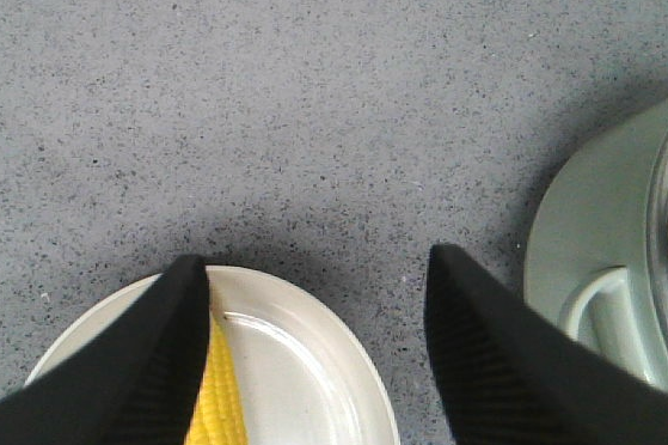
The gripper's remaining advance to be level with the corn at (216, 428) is 11cm.
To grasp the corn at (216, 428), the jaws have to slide left.
